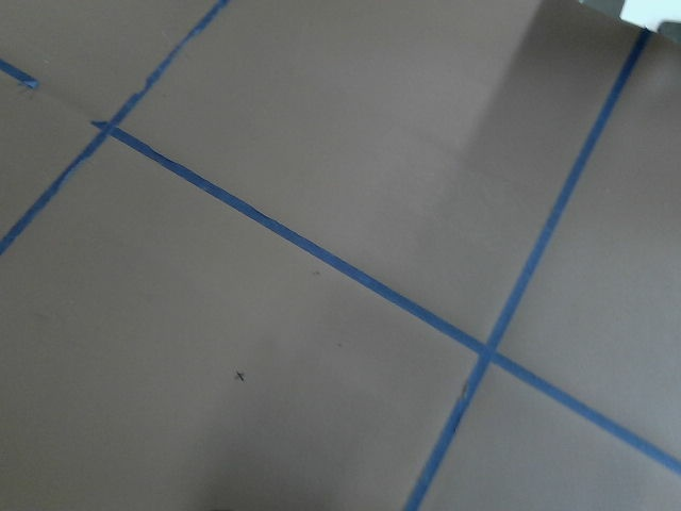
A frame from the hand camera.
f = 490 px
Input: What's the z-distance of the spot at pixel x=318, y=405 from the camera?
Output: about 40.0 cm
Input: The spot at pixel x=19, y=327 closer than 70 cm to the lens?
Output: yes
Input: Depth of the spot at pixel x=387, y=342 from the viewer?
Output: about 41.9 cm
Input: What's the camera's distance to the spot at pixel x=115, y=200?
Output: about 44.5 cm
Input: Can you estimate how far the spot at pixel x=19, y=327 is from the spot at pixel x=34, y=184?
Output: about 13.0 cm
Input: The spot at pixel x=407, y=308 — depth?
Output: about 42.9 cm
